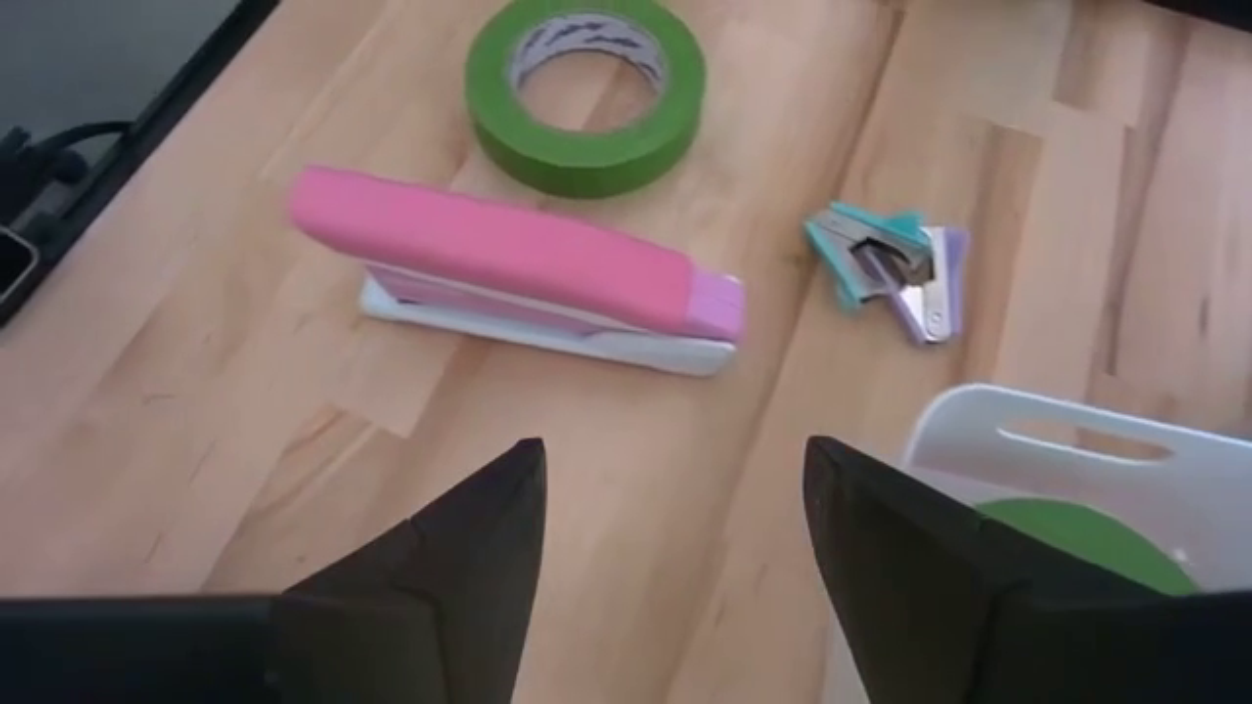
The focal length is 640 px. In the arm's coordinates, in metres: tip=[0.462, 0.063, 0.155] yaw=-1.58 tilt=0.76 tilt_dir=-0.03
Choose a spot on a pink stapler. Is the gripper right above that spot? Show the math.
Pink stapler: pixel (521, 274)
Where the gripper would land: (636, 557)
Gap right in the image: about -0.045 m
Gap up in the image: about 0.092 m
Image right, in the arm's axes = (cos(yaw), sin(yaw)) = (cos(-1.58), sin(-1.58)) = (-0.009, -1.000)
Image up, in the arm's axes = (-sin(yaw), cos(yaw)) = (1.000, -0.009)
Move = gap right * image right + gap up * image up = -0.045 * (-0.009, -1.000) + 0.092 * (1.000, -0.009) = (0.092, 0.044) m
New position = tip + move = (0.462, 0.063) + (0.092, 0.044) = (0.554, 0.107) m
Length of the move = sqrt(0.092^2 + 0.044^2) = 0.102 m
Lined up (within 0.02 m)? 0.102 >= 0.02, so no
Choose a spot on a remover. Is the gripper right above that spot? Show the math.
Remover: pixel (891, 255)
Where the gripper would land: (636, 557)
Gap right in the image: about 0.117 m
Gap up in the image: about 0.131 m
Image right, in the arm's axes = (cos(yaw), sin(yaw)) = (cos(-1.58), sin(-1.58)) = (-0.009, -1.000)
Image up, in the arm's axes = (-sin(yaw), cos(yaw)) = (1.000, -0.009)
Move = gap right * image right + gap up * image up = 0.117 * (-0.009, -1.000) + 0.131 * (1.000, -0.009) = (0.130, -0.118) m
New position = tip + move = (0.462, 0.063) + (0.130, -0.118) = (0.592, -0.055) m
Length of the move = sqrt(0.130^2 + (-0.118)^2) = 0.176 m
Lined up (within 0.02 m)? 0.176 >= 0.02, so no
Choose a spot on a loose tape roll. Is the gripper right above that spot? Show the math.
Loose tape roll: pixel (585, 88)
Where the gripper would land: (636, 557)
Gap right in the image: about -0.027 m
Gap up in the image: about 0.242 m
Image right, in the arm's axes = (cos(yaw), sin(yaw)) = (cos(-1.58), sin(-1.58)) = (-0.009, -1.000)
Image up, in the arm's axes = (-sin(yaw), cos(yaw)) = (1.000, -0.009)
Move = gap right * image right + gap up * image up = -0.027 * (-0.009, -1.000) + 0.242 * (1.000, -0.009) = (0.242, 0.025) m
New position = tip + move = (0.462, 0.063) + (0.242, 0.025) = (0.704, 0.088) m
Length of the move = sqrt(0.242^2 + 0.025^2) = 0.243 m
Lined up (within 0.02 m)? 0.243 >= 0.02, so no
